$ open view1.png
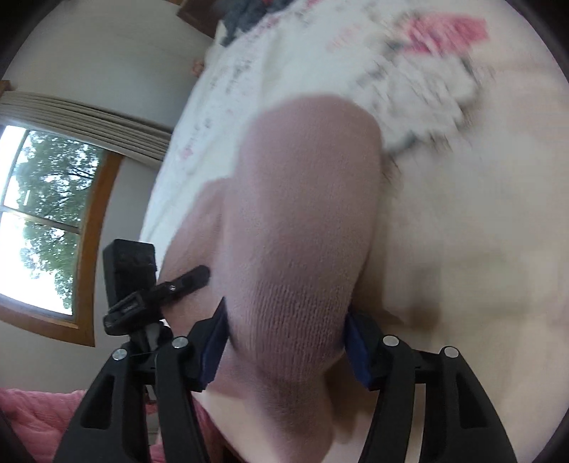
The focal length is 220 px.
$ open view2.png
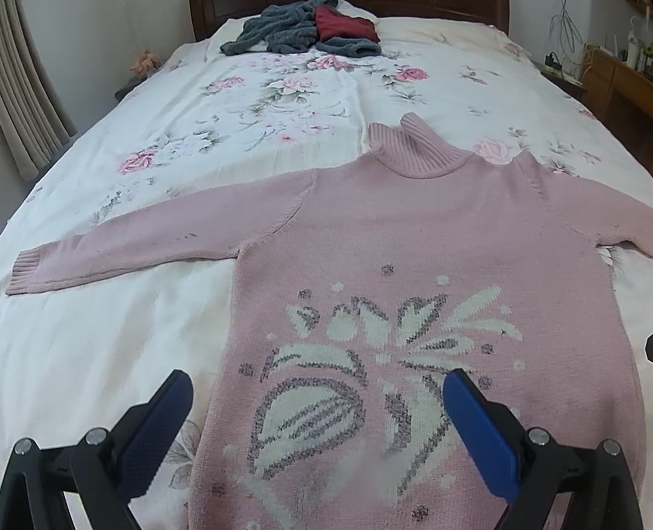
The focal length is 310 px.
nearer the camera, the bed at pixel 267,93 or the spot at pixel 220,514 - the spot at pixel 220,514
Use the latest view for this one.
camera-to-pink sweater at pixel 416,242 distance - 0.322 m
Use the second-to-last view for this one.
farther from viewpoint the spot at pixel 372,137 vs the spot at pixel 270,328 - the spot at pixel 372,137
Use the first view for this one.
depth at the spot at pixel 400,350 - 0.065 m
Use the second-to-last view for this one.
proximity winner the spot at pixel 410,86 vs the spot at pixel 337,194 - the spot at pixel 337,194
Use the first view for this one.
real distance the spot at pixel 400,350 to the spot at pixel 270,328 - 0.053 m
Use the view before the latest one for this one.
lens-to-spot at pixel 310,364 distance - 0.088 m
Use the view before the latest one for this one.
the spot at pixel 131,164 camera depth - 1.225 m
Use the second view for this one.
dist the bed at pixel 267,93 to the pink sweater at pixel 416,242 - 0.582 m
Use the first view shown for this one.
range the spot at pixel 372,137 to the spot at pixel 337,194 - 0.057 m
